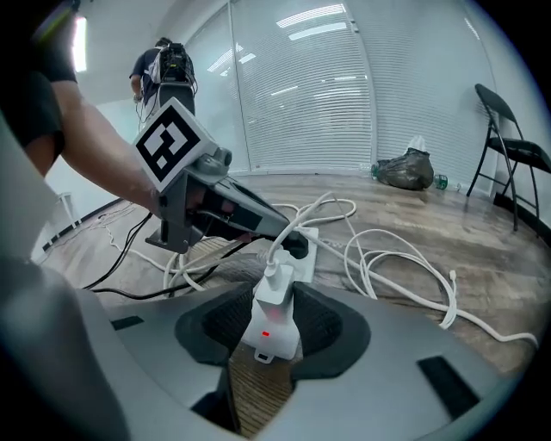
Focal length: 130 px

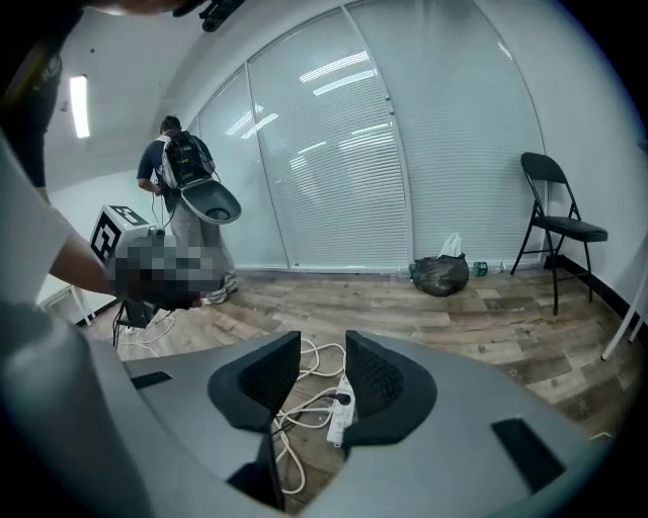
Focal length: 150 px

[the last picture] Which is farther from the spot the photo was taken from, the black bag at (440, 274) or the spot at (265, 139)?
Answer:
spot at (265, 139)
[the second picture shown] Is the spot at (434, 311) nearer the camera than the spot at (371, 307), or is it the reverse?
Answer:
spot at (434, 311)
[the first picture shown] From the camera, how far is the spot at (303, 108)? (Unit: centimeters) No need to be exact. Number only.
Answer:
80
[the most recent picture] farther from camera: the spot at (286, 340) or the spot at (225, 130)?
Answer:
spot at (225, 130)
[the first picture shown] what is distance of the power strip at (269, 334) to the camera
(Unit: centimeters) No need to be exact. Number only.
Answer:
9
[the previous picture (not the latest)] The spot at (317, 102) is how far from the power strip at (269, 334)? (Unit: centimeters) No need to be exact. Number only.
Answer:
119
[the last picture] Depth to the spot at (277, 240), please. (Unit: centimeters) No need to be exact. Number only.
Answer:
149
